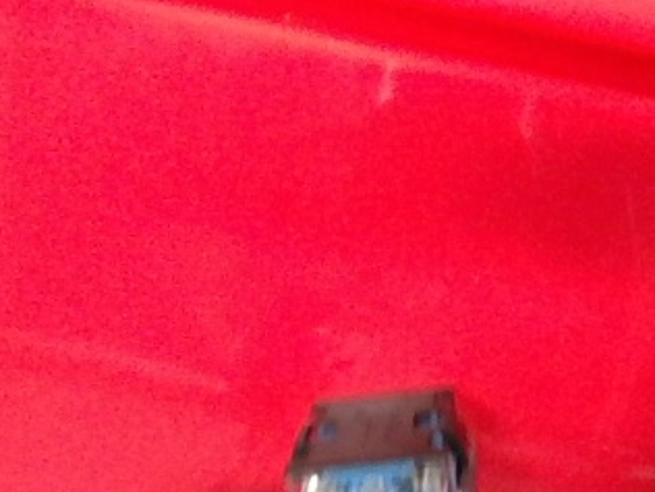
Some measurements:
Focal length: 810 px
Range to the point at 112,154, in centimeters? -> 16.4 cm
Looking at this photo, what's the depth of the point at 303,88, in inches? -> 6.0 in
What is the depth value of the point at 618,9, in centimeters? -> 11.6 cm
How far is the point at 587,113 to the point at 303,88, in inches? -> 2.1 in
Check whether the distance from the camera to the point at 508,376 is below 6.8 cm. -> no
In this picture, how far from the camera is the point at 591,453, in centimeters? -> 16.9 cm
